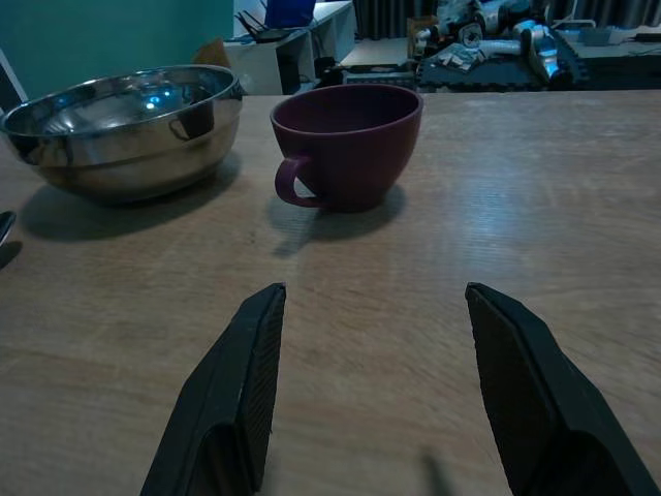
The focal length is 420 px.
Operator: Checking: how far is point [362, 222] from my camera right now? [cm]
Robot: About 27.8 centimeters.
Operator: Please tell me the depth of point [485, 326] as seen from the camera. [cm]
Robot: It's about 9.8 centimeters away.
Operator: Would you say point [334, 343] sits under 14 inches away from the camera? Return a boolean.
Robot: True
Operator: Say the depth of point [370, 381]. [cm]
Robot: It's 17.7 centimeters away.
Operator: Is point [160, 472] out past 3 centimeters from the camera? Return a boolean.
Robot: True
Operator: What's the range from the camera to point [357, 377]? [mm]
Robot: I'd say 179 millimeters.
